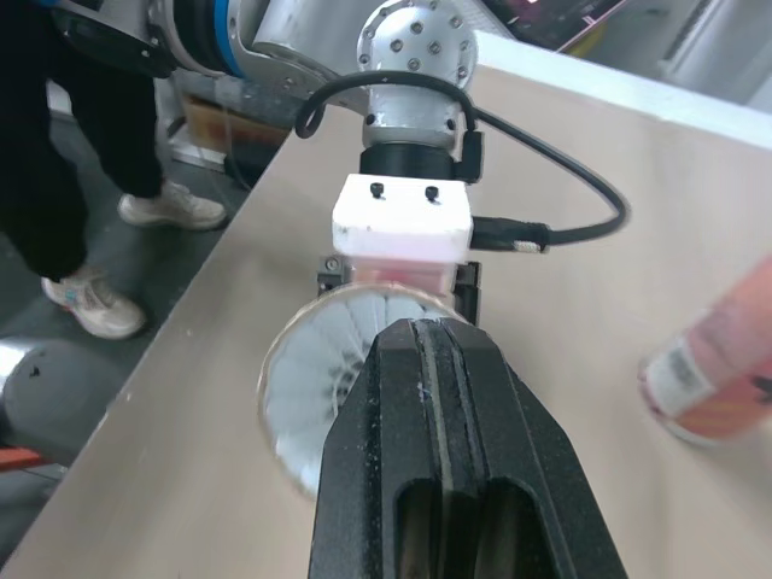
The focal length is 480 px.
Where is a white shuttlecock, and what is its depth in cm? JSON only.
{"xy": [315, 361], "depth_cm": 13.0}
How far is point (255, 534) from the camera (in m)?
0.221
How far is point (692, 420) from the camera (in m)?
0.280
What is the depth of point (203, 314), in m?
0.290
